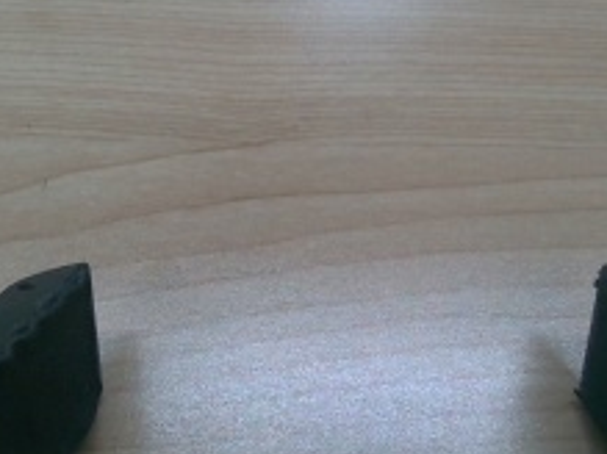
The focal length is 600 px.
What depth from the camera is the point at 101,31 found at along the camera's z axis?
14.2 cm

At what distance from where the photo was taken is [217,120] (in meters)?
0.129

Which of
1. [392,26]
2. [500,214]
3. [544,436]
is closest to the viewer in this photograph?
[544,436]

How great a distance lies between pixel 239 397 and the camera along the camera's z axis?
0.098 metres

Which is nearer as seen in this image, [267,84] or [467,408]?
[467,408]

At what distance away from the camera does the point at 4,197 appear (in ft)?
0.382

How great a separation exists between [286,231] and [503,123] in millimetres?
54

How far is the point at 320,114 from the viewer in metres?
0.131

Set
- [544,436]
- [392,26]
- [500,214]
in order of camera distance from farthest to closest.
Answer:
1. [392,26]
2. [500,214]
3. [544,436]

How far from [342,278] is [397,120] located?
40 mm

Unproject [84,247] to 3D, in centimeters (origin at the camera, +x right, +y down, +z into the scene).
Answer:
(-4.1, 0.4, 11.3)

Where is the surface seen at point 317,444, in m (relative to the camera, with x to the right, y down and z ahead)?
(0.002, 0.035, 0.095)

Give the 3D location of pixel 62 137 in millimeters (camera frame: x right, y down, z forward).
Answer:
(-50, -19, 125)

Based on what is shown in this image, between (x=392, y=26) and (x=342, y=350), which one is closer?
(x=342, y=350)

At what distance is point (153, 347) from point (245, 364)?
16mm

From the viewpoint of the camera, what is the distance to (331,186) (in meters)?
0.121

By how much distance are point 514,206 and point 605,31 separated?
59 millimetres

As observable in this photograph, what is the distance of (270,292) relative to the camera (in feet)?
0.356

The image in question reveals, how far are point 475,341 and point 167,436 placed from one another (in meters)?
0.055

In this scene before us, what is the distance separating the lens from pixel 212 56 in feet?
0.456

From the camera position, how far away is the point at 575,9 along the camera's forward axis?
15.1 centimetres

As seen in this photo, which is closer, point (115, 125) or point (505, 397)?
point (505, 397)
